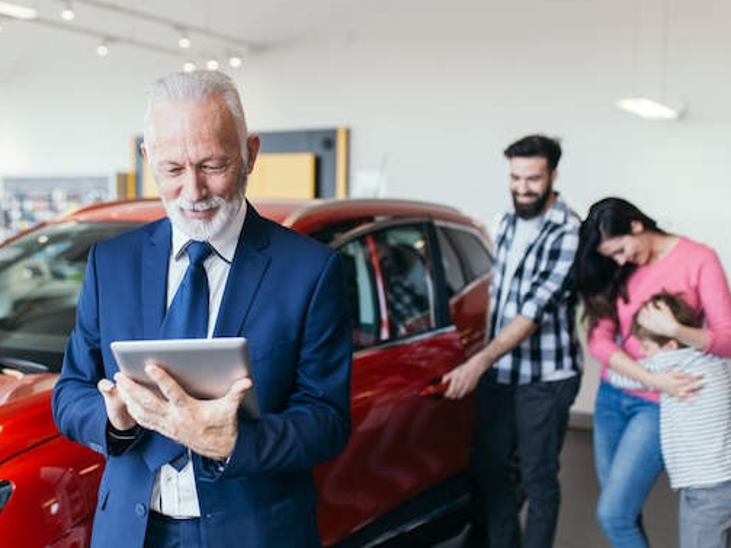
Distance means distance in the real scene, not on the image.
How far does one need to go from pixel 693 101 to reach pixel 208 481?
6884 mm

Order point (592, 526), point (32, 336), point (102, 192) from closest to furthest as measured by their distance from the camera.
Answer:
point (32, 336) → point (592, 526) → point (102, 192)

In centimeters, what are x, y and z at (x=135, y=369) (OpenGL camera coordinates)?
(-34, -14, -121)

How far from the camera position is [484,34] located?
27.4 feet

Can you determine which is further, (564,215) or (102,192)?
(102,192)

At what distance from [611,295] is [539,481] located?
741 millimetres

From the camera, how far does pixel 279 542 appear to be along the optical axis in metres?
1.42

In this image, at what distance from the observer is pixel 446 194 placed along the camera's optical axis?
28.4 ft

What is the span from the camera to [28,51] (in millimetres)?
12314

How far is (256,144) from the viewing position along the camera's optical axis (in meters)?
1.50

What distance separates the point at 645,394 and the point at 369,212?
3.52 feet

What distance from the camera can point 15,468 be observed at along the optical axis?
63.7 inches

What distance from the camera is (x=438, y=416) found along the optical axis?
2899 millimetres

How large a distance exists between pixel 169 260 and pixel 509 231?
72.5 inches

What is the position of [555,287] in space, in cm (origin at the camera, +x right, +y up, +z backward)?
(65, -4, -285)

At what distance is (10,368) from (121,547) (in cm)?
90

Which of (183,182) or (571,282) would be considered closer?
(183,182)

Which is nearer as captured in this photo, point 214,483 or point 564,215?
point 214,483

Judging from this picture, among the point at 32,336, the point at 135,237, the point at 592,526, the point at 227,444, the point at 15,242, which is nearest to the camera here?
the point at 227,444

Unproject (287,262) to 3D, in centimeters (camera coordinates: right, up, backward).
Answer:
(-14, 2, -144)

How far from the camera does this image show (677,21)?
7.27m

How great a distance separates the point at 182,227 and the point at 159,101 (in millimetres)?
212

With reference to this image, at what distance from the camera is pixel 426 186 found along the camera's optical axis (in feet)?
28.9
